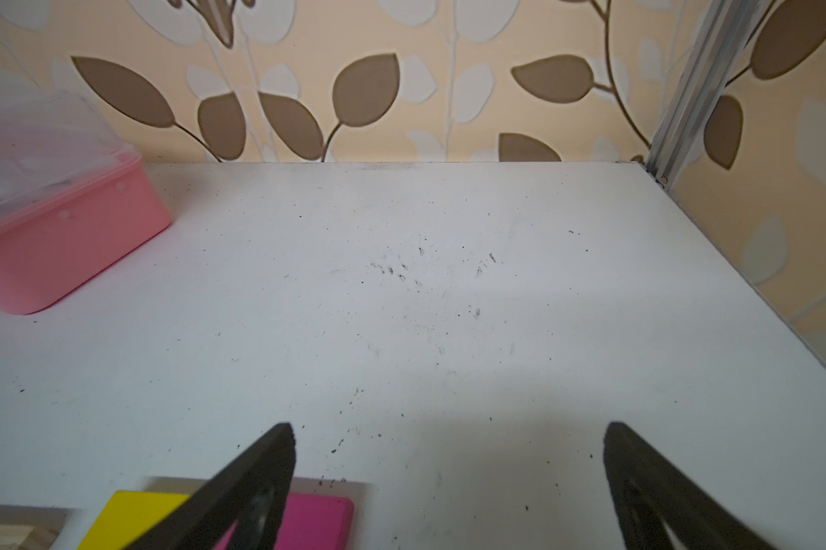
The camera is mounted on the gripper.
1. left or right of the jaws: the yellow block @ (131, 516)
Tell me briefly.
Going by the photo, left.
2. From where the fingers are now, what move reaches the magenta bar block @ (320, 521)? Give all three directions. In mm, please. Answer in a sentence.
The magenta bar block @ (320, 521) is 62 mm to the left, 86 mm down and 22 mm forward.
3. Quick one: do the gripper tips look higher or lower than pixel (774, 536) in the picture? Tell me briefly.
In the picture, the gripper tips appear higher than pixel (774, 536).
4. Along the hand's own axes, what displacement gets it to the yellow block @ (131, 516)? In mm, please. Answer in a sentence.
Move the gripper 157 mm to the left, 86 mm down and 24 mm forward.
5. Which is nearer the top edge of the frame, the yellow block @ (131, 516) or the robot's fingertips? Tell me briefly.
The robot's fingertips are closer to the top edge than the yellow block @ (131, 516).
